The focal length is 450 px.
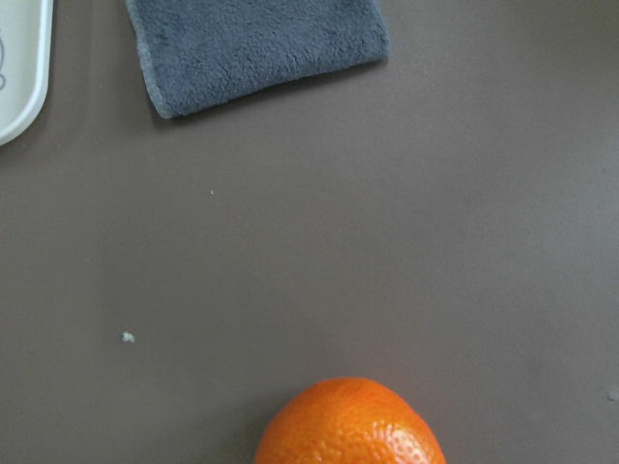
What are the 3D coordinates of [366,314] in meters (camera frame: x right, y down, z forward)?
(0.026, 0.040, 0.210)

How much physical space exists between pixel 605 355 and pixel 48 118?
0.984ft

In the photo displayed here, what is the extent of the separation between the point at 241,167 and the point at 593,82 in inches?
7.12

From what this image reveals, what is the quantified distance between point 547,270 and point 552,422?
0.07 meters

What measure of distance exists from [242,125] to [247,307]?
9.3cm

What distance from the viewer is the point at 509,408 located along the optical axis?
198 mm

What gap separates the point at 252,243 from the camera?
0.722 ft

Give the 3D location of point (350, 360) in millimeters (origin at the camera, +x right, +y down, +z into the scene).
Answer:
(18, 60, 207)

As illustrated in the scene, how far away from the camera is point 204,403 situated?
0.21m

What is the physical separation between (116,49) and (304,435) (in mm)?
219

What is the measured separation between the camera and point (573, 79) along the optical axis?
223 millimetres

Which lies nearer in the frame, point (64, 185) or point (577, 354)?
point (577, 354)

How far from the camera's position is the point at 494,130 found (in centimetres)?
22.1

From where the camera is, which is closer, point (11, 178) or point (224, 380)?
point (224, 380)

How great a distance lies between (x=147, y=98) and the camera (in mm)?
239

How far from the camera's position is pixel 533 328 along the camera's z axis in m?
0.20

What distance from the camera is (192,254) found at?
221 millimetres

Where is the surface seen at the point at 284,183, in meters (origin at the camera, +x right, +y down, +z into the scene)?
(-0.013, -0.024, 0.224)

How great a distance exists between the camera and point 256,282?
216 mm

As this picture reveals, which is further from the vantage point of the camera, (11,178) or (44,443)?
(11,178)

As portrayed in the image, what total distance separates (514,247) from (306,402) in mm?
120
